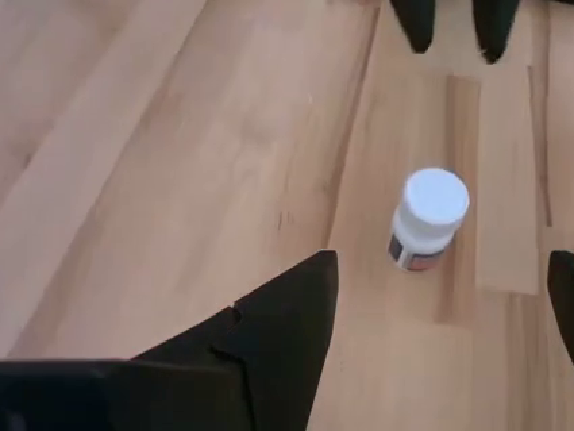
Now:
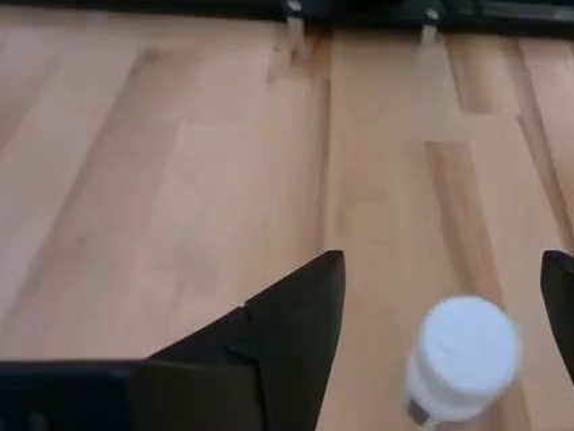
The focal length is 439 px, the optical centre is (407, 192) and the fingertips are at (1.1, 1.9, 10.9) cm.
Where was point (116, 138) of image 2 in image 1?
[206, 28]
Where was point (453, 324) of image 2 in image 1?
[428, 181]
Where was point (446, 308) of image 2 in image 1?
[425, 171]
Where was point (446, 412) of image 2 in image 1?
[416, 244]
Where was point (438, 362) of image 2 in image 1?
[413, 202]
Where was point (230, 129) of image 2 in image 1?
[293, 35]
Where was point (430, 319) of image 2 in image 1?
[412, 177]
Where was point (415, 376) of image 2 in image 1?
[397, 218]
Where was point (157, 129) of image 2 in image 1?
[236, 25]
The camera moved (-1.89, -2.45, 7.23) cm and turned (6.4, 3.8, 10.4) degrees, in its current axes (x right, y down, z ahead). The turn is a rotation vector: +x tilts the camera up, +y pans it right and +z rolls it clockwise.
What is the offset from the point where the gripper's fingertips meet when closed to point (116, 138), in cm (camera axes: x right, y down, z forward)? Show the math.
In image 1: (206, 28)
Lens distortion: small
Without the rotation = (206, 28) rotated by (-6.4, -3.8, -10.4) degrees = (154, 118)
Parallax in x = 154 - 116 = 38 px
Pixels from centre = 154 - 407 = -253 px
Depth = (focal length * move right - pixels from centre * move ahead) / parallax = (439 * (-1.89) - (-253) * 7.23) / 38 = (-829.71 - (-1829.19)) / 38 = 999.48 / 38 = 26.3 cm
Right of the camera: about -17.6 cm
Down from the camera: about -3.2 cm
From the fingertips = (right, down, depth) - fingertips = (-17.6, -3.2, 26.3) - (1.1, 1.9, 10.9) = (-18.7, -5.1, 15.4) cm
Would the fingertips close on that exact spot? no
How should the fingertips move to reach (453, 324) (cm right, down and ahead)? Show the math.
In image 1: (428, 181)
Lens distortion: small
Without the rotation = (428, 181) rotated by (-6.4, -3.8, -10.4) degrees = (401, 229)
Parallax in y = 229 - 324 = -95 px
Pixels from centre = 229 - 192 = 37 px
Depth = (focal length * move down - pixels from centre * move ahead) / parallax = (439 * (-2.45) - 37 * 7.23) / (-95) = (-1075.55 - 267.51) / (-95) = -1343.06 / (-95) = 14.1 cm
Right of the camera = (x - centre x) * depth / focal length = (453 - 407) * 14.1 / 439 = 1.5 cm
Down from the camera = (y - centre y) * depth / focal length = (324 - 192) * 14.1 / 439 = 4.2 cm
From the fingertips = (right, down, depth) - fingertips = (1.5, 4.2, 14.1) - (1.1, 1.9, 10.9) = (0.4, 2.3, 3.2) cm
Would the fingertips close on that exact spot? no
